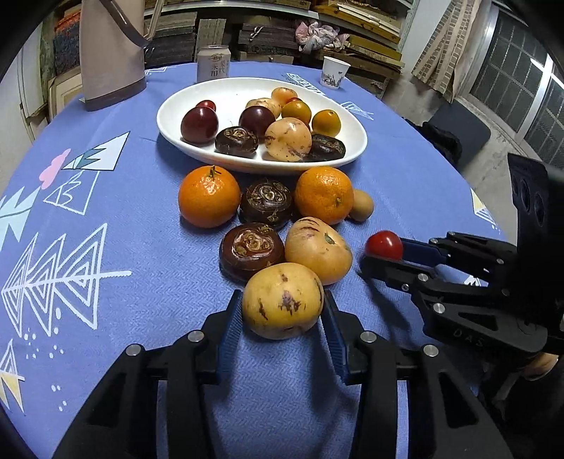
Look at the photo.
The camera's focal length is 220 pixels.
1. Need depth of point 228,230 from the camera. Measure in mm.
roughly 159 millimetres
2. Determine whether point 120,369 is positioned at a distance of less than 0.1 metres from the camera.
yes
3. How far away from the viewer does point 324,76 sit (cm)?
roughly 43.8 centimetres
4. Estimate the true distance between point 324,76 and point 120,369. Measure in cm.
roughly 63.3 centimetres
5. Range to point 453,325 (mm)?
roughly 76 millimetres
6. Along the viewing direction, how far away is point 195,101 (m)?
roughly 0.243 metres
